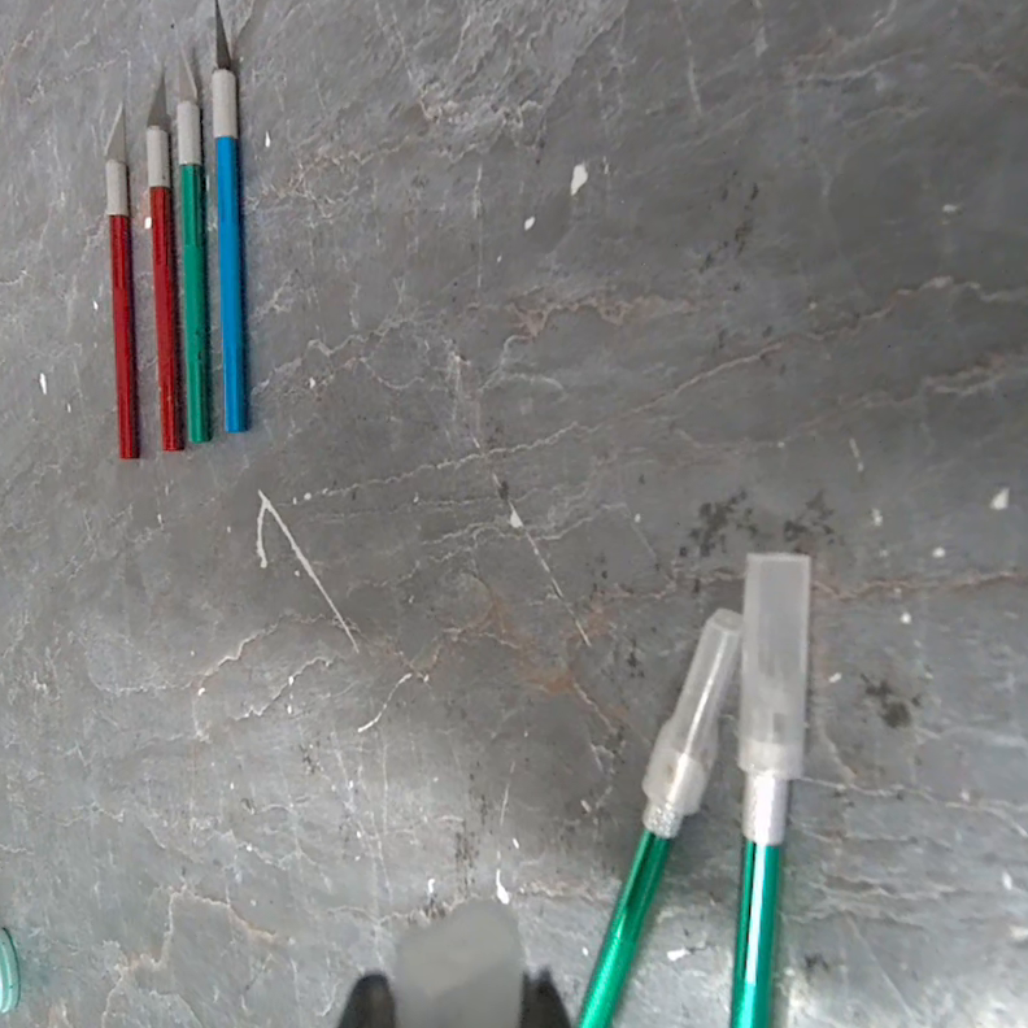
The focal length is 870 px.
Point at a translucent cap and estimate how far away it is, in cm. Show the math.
Location: (685, 743)
Edge pixels: (659, 835), (724, 611)
Span in pixels = √((724 - 659)² + (835 - 611)²) = 233 px
Physical span ≈ 4.9 cm
Depth = focal length × physical span / span in pixels = 870 × 4.9 / 233 = 18.3 cm
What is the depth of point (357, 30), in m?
0.26
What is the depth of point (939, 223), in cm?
15.2
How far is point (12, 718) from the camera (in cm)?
49.3
